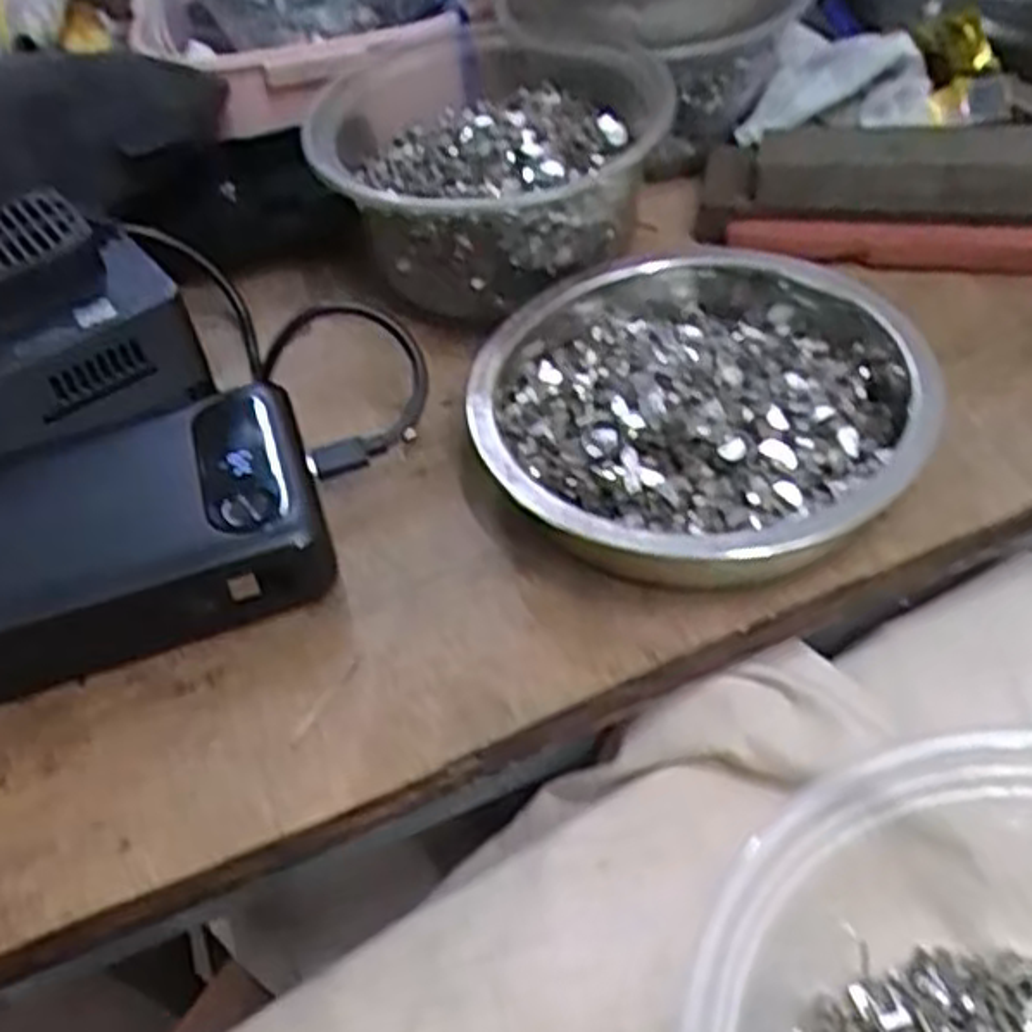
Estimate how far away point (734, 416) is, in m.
0.283
